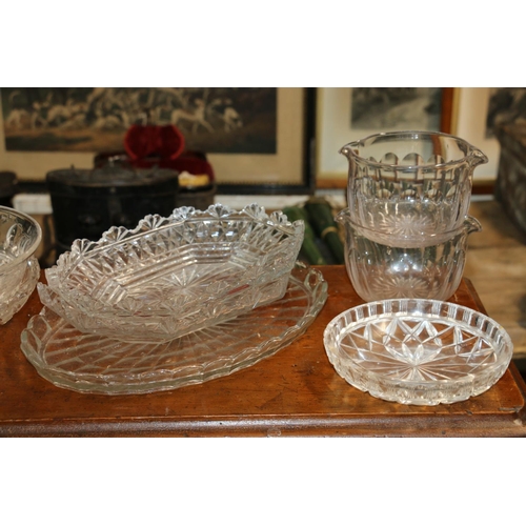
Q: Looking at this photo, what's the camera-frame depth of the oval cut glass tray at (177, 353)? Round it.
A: 103cm from the camera.
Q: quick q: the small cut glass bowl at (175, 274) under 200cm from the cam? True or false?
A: True.
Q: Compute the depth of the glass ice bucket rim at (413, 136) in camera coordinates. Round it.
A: Maybe 116cm.
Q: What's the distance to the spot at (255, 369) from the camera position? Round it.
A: Close to 102cm.
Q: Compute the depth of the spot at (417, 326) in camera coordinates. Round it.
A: Depth: 107cm.
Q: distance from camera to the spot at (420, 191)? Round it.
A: Estimated at 114cm.
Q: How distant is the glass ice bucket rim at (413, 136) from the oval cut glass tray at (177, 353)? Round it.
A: Around 35cm, point to point.
